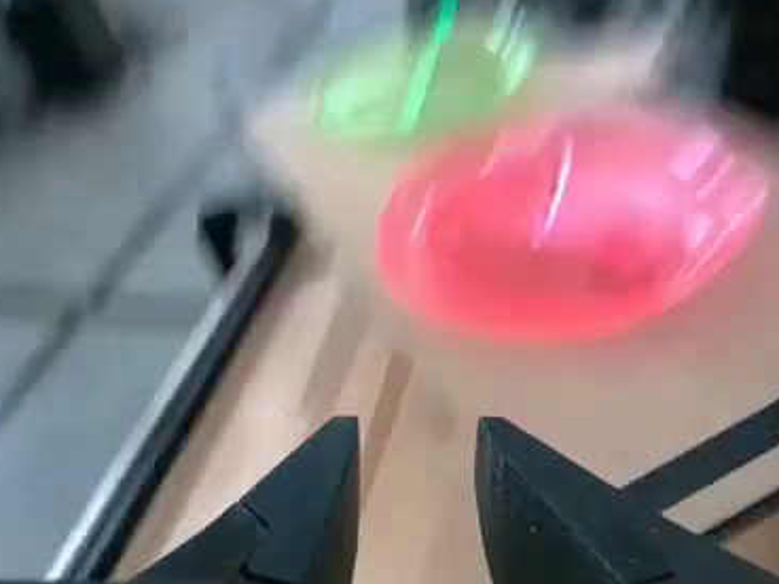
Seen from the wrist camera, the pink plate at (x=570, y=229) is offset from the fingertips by 8.2 cm right.
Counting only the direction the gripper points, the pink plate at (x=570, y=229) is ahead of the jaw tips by 20.6 cm.
